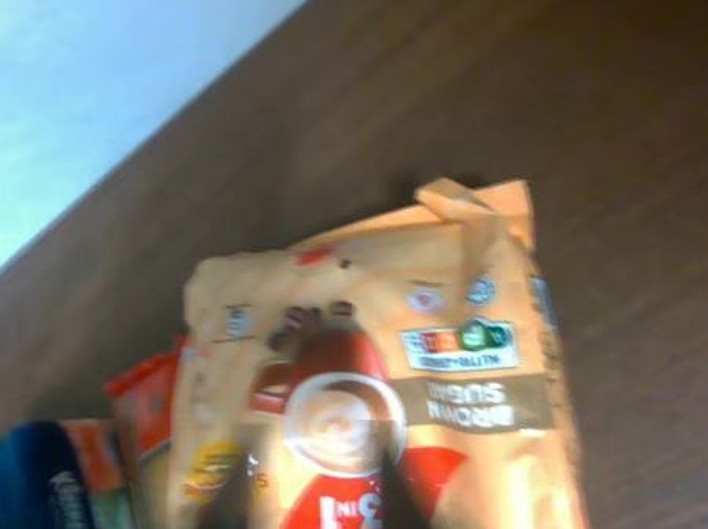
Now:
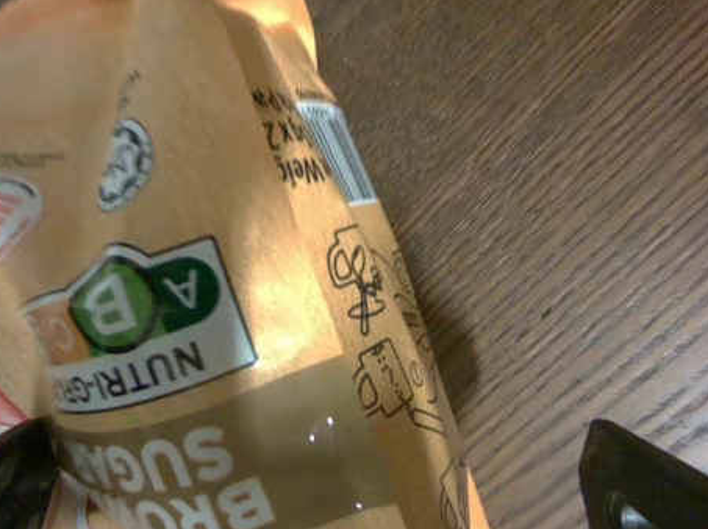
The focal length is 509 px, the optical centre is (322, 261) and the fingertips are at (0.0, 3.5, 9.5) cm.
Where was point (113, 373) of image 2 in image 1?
[464, 358]
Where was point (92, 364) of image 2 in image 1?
[458, 354]
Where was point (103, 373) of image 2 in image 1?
[461, 358]
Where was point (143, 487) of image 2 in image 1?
[461, 401]
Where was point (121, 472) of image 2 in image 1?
[453, 395]
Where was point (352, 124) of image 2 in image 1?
[551, 292]
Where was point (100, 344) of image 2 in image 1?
[467, 347]
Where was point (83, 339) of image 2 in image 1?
[460, 344]
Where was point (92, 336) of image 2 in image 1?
[464, 344]
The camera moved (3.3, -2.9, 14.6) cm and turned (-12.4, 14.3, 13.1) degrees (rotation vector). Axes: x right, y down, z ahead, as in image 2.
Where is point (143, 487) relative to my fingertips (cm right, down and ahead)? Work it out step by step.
Match in image 1: (461, 401)
Lens distortion: small
With the camera's turn undone = (461, 401) rotated by (12.4, -14.3, -13.1) degrees = (343, 266)
Shift in y = 266 - 487 = -221 px
Pixels from centre = 266 - 261 = 5 px
Depth = (focal length * move down - pixels from centre * move ahead) / shift = (509 * (-2.9) - 5 * 14.6) / (-221) = (-1476.1 - 73) / (-221) = -1549.1 / (-221) = 7.0 cm
Right of the camera = (x - centre x) * depth / focal length = (143 - 322) * 7.0 / 509 = -2.5 cm
Down from the camera = (y - centre y) * depth / focal length = (487 - 261) * 7.0 / 509 = 3.1 cm
From the fingertips = (right, down, depth) - fingertips = (-2.5, 3.1, 7.0) - (0.0, 3.5, 9.5) = (-2.5, -0.4, -2.5) cm
Between the fingers? maybe
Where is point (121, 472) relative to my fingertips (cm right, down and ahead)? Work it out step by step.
Match in image 1: (453, 395)
Lens distortion: small
With the camera's turn undone = (453, 395) rotated by (12.4, -14.3, -13.1) degrees = (335, 263)
Shift in x = 335 - 121 = 214 px
Pixels from centre = 335 - 322 = 13 px
Depth = (focal length * move right - pixels from centre * move ahead) / shift = (509 * 3.3 - 13 * 14.6) / 214 = (1679.7 - 189.8) / 214 = 1489.9 / 214 = 7.0 cm
Right of the camera = (x - centre x) * depth / focal length = (121 - 322) * 7.0 / 509 = -2.8 cm
Down from the camera = (y - centre y) * depth / focal length = (472 - 261) * 7.0 / 509 = 2.9 cm
From the fingertips = (right, down, depth) - fingertips = (-2.8, 2.9, 7.0) - (0.0, 3.5, 9.5) = (-2.8, -0.6, -2.5) cm
Between the fingers? maybe
